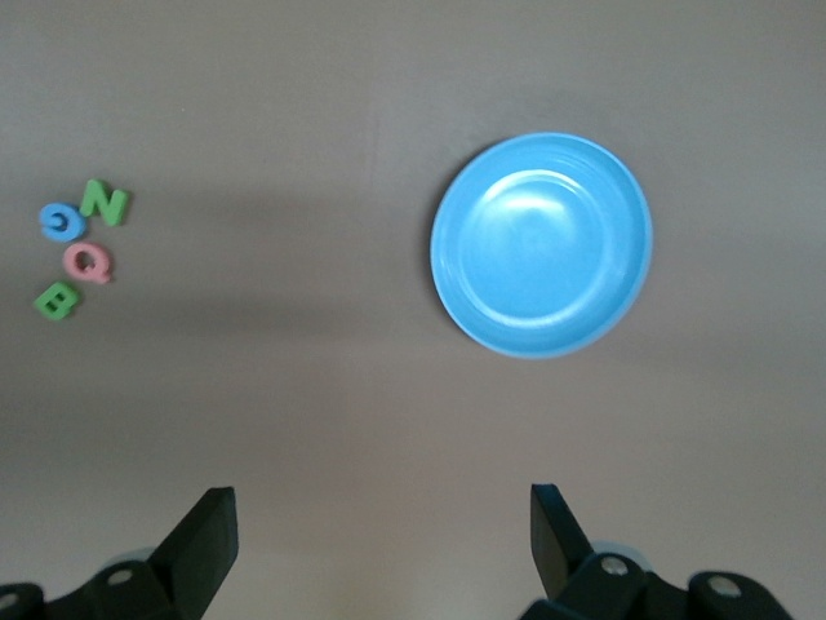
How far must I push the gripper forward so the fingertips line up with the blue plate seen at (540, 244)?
30.0 cm.

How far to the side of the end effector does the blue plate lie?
12.6 cm right.

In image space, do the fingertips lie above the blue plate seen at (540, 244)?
No.

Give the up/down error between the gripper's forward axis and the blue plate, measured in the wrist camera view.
8.6 cm up.

